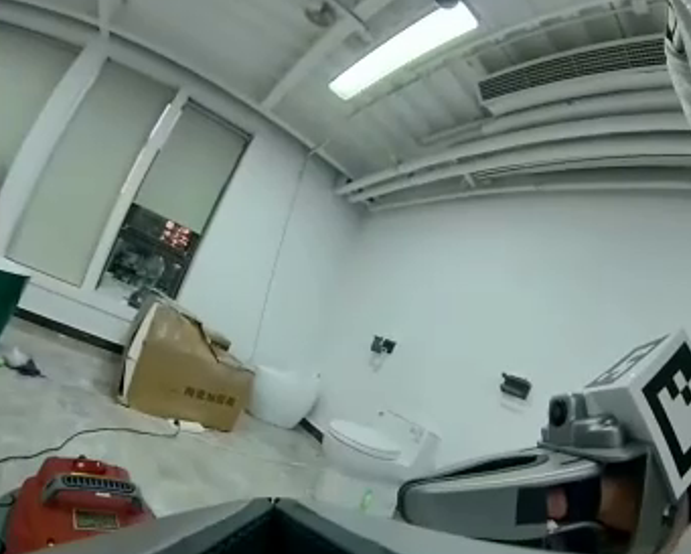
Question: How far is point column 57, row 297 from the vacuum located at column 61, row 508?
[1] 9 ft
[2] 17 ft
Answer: [1]

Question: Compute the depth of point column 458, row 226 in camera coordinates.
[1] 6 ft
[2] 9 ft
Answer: [2]

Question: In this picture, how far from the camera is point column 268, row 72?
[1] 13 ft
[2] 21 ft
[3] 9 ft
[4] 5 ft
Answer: [3]

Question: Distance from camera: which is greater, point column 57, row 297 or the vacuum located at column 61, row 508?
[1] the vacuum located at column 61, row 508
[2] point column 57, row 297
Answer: [2]

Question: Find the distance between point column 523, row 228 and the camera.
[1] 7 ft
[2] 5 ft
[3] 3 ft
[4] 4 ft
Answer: [1]

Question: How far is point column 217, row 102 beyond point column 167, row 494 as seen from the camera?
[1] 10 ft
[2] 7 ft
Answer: [2]

